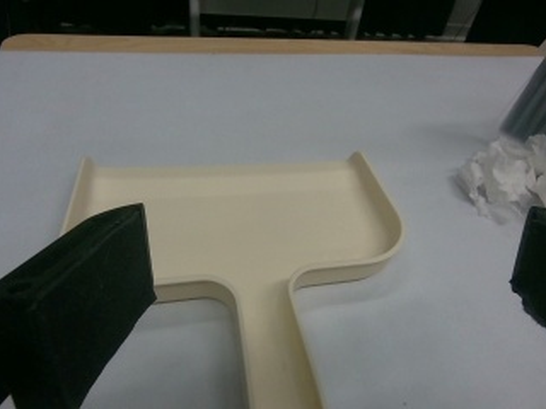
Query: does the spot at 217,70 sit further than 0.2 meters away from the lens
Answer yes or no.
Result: yes
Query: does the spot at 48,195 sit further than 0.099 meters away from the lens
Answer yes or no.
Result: yes
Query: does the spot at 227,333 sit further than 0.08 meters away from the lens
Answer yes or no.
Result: yes
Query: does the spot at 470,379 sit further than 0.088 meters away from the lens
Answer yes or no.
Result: yes
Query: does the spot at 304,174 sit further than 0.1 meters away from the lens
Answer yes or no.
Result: yes
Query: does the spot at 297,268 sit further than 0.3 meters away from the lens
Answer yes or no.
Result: no
